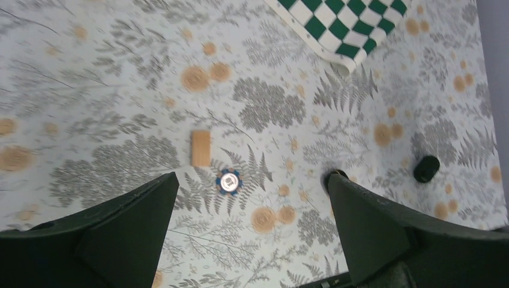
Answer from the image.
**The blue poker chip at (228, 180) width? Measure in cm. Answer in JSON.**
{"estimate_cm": 4.0}

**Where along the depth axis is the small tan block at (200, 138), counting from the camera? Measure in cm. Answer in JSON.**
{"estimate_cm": 36.7}

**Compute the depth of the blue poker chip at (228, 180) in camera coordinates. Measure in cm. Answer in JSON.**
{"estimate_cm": 38.5}

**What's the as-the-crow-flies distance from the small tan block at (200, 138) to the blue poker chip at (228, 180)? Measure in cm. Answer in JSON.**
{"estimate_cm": 7.5}

